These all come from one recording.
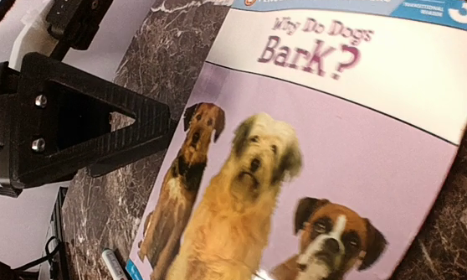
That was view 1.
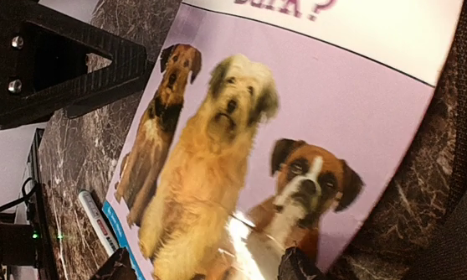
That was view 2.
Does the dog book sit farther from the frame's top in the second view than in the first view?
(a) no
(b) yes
a
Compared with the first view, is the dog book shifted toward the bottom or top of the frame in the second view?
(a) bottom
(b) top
b
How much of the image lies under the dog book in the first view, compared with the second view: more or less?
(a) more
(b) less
b
